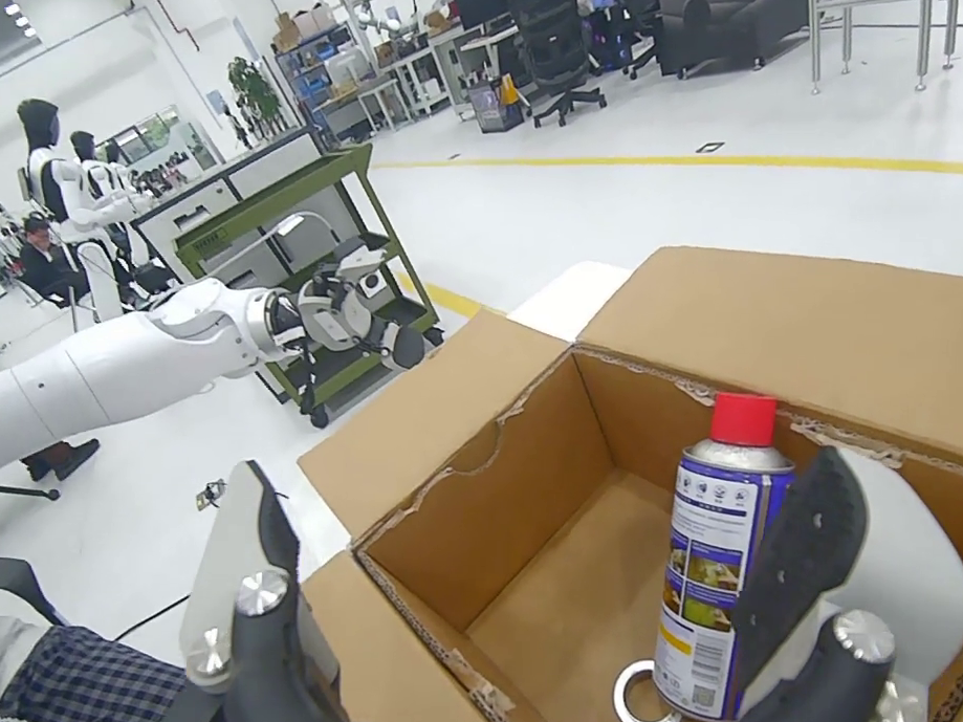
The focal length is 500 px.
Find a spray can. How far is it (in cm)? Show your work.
Position in the image: (715, 574)
Edge pixels: (678, 710), (754, 396)
Size in the image = sqrt((754 - 678)**2 + (710 - 396)**2) = 323 px
Real size ~ 19.5 cm
Depth = focal length * real size / size in the image = 500 * 19.5 / 323 = 30.2 cm
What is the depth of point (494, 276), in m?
2.460
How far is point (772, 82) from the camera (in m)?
2.909
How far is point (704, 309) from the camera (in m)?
0.354
